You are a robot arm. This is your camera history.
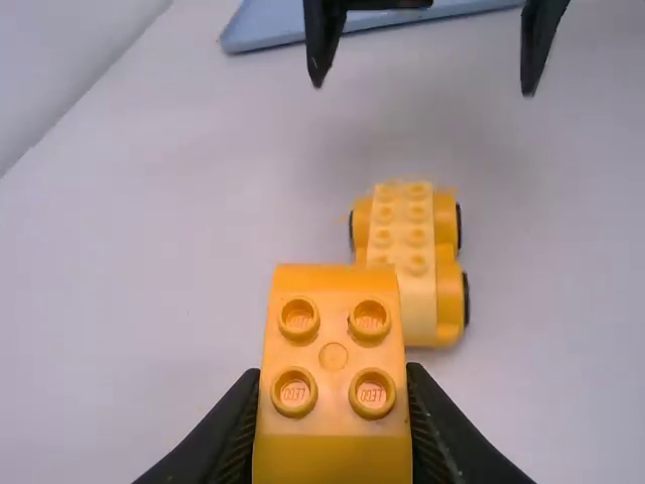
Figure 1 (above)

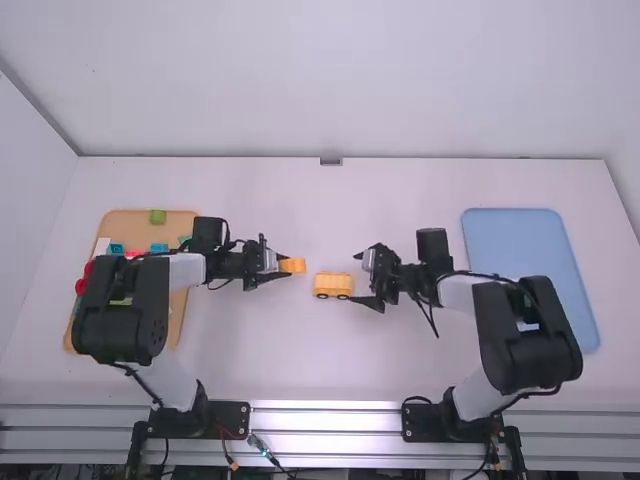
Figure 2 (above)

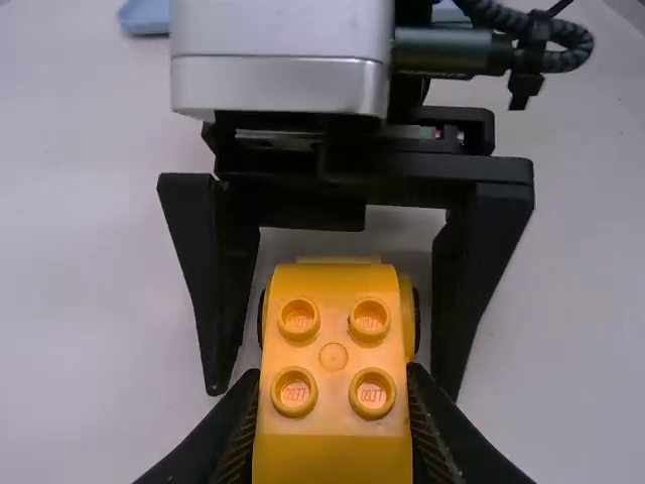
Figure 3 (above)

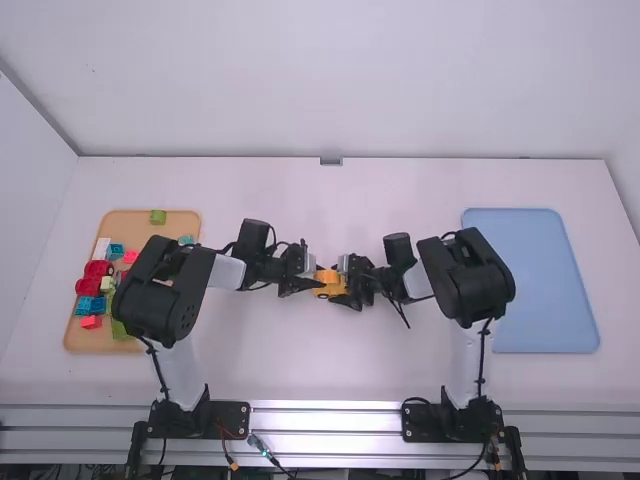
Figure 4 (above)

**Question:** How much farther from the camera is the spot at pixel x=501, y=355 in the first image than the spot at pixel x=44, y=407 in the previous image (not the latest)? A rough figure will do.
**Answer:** 29 millimeters

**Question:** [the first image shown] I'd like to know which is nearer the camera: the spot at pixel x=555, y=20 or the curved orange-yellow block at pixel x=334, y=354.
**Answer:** The curved orange-yellow block at pixel x=334, y=354

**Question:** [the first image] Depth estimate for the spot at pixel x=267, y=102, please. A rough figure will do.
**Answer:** ~391 millimeters

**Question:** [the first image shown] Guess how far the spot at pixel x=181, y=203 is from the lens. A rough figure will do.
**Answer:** ~311 millimeters

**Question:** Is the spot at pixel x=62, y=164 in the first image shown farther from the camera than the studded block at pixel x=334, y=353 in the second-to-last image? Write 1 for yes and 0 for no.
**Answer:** 1

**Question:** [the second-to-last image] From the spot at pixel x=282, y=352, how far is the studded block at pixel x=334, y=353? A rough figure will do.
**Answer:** ~12 millimeters

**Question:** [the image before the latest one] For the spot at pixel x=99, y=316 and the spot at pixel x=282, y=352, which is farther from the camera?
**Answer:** The spot at pixel x=99, y=316

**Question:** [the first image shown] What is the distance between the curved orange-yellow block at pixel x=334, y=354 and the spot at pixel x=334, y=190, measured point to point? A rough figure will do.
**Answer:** ~207 millimeters

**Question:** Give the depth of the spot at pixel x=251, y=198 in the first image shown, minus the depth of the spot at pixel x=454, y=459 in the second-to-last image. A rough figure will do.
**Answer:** 241 millimeters

